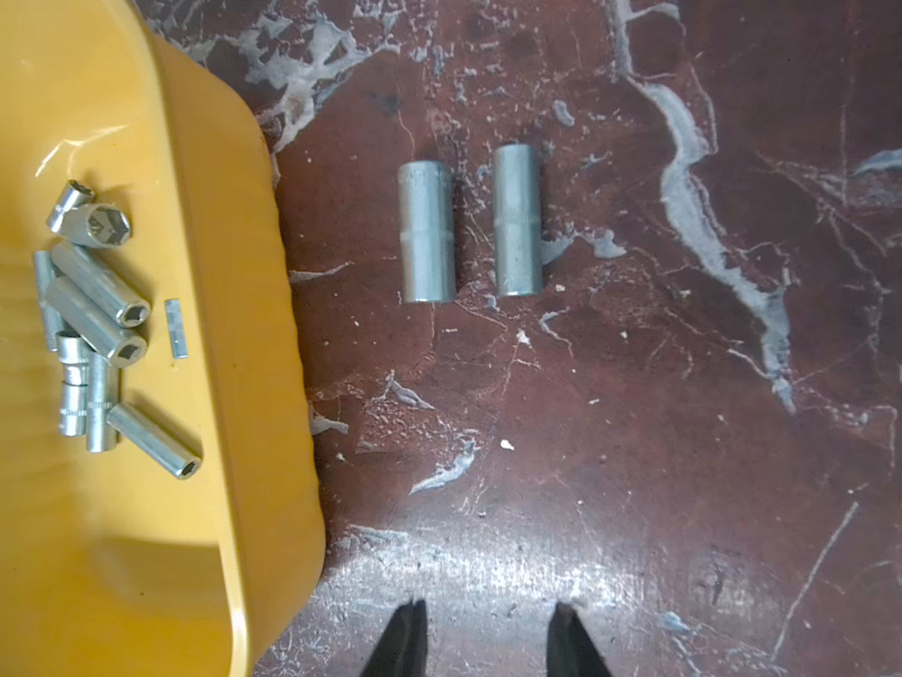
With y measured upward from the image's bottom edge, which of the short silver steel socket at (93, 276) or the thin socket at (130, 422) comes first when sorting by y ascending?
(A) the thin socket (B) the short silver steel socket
(A) the thin socket
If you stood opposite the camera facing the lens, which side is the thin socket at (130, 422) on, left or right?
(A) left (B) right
(B) right
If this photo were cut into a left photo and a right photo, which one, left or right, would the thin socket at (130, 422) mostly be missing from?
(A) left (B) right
(B) right
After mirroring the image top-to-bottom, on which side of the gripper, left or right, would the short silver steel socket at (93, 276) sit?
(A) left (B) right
(A) left
